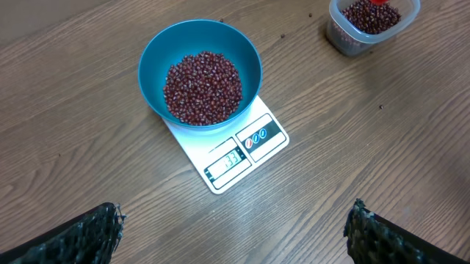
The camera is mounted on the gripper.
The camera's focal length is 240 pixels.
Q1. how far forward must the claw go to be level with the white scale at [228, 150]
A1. 25.4 centimeters.

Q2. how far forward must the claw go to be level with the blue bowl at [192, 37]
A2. 32.2 centimeters.

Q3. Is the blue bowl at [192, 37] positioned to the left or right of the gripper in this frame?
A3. I'd say left.

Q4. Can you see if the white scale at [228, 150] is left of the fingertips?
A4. yes

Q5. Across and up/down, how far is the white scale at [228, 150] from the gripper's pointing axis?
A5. Go 1.2 centimeters left and 11.8 centimeters down.

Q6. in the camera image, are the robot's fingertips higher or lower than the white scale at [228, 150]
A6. The robot's fingertips are lower in the camera image.

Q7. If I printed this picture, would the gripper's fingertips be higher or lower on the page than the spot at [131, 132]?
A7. The gripper's fingertips are lower in the picture.

